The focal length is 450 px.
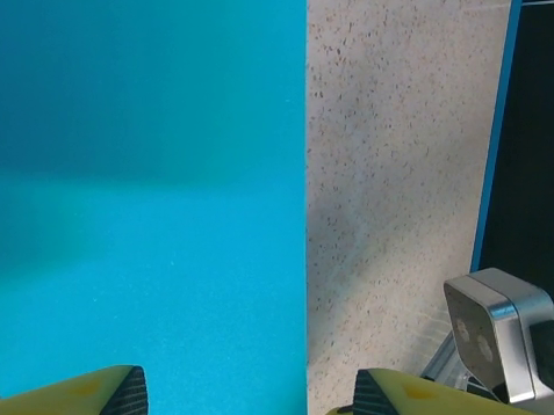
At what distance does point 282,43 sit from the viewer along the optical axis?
0.12 m

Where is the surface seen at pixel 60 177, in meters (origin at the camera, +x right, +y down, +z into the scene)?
(-0.052, -0.007, 0.106)

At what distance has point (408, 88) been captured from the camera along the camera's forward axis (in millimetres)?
307

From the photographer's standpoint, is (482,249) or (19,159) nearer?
(19,159)

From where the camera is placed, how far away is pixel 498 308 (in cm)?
16.7

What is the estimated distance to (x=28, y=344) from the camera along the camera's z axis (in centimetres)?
11.5

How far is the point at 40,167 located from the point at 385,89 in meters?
0.22

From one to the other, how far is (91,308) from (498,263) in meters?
0.61

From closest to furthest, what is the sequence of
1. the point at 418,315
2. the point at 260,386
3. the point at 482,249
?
the point at 260,386
the point at 418,315
the point at 482,249

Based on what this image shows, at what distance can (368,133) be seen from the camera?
0.894 ft

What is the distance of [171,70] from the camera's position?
109 mm

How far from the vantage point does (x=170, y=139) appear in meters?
0.11

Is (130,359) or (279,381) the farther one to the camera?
(279,381)

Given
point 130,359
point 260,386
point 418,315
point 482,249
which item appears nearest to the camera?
point 130,359

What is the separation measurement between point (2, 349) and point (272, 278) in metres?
0.08

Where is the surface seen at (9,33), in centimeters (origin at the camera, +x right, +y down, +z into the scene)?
(-5.7, -3.8, 9.4)

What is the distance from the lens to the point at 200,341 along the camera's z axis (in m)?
0.14

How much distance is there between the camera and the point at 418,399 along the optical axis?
0.07 metres

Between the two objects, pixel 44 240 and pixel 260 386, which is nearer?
pixel 44 240

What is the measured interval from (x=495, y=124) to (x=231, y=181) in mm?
513

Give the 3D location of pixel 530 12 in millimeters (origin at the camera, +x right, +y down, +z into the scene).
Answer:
(279, -216, 524)

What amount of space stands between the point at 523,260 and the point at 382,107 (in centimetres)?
43.2

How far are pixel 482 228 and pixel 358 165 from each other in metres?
0.41
